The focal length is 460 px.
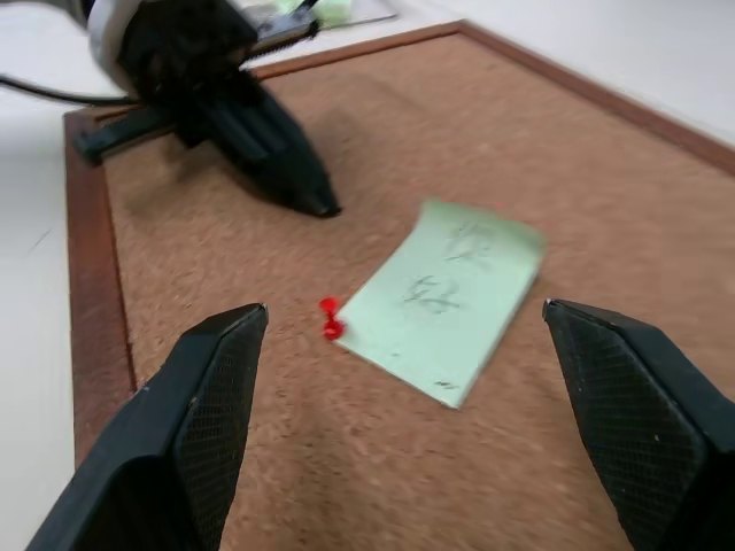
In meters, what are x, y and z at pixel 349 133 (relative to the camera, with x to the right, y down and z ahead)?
(-0.006, -0.076, 0.242)

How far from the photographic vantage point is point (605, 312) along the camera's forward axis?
88 mm

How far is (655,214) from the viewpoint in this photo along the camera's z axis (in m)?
0.18

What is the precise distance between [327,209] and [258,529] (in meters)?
0.12

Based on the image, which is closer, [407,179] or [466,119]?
[407,179]

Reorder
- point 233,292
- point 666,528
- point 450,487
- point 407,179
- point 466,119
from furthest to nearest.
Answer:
1. point 466,119
2. point 407,179
3. point 233,292
4. point 450,487
5. point 666,528

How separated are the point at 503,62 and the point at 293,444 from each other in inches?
11.07

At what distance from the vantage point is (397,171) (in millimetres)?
215

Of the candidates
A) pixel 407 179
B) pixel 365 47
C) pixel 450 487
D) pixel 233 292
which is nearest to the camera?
pixel 450 487

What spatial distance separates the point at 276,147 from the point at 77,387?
0.11m

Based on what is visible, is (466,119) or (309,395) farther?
(466,119)

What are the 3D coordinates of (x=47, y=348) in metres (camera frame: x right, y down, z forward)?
(-0.118, 0.028, 0.167)

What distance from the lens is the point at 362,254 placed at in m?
0.18

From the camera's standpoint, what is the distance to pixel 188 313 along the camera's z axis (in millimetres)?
160

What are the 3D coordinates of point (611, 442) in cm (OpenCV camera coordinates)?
(4.4, 2.9, 7.7)

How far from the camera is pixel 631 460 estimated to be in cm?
7.1

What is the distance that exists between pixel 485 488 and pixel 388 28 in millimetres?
385

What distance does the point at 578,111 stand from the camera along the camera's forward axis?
0.810ft

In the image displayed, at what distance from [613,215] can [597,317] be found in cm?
12.2

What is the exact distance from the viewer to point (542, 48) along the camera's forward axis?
13.30 inches

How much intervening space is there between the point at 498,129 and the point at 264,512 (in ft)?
0.69

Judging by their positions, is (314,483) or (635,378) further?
(314,483)

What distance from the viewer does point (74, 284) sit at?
0.564ft
